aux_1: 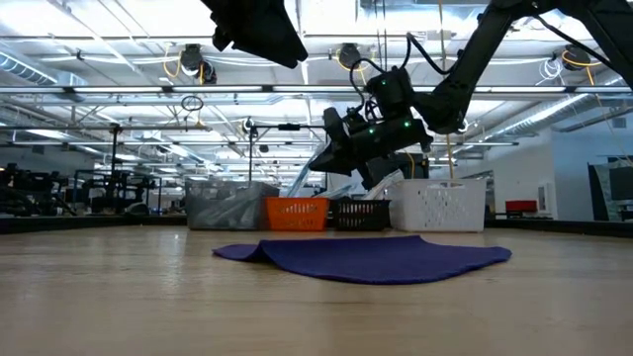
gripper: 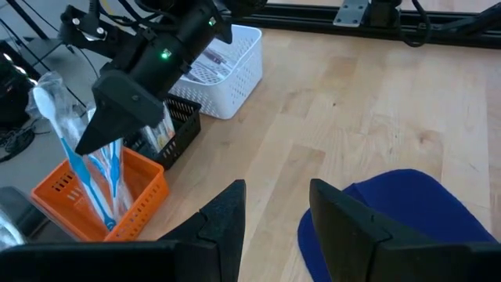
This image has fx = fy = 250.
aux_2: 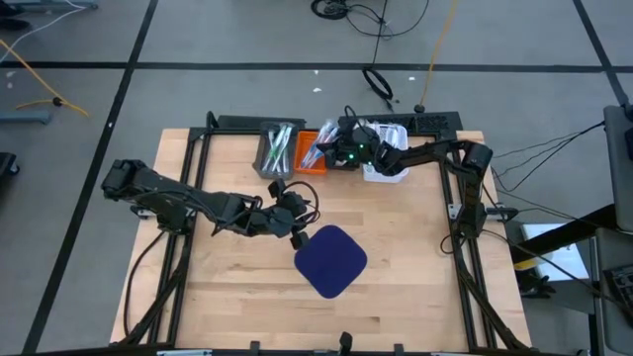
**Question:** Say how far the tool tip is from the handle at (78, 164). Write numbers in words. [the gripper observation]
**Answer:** three hundred five millimetres

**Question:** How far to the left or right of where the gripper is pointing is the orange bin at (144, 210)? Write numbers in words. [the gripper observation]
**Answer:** left one hundred forty-six millimetres

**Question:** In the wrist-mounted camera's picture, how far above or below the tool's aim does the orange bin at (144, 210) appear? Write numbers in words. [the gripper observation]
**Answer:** down one hundred thirty-one millimetres

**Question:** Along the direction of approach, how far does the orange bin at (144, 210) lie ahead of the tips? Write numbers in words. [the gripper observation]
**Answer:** one hundred seventy-two millimetres

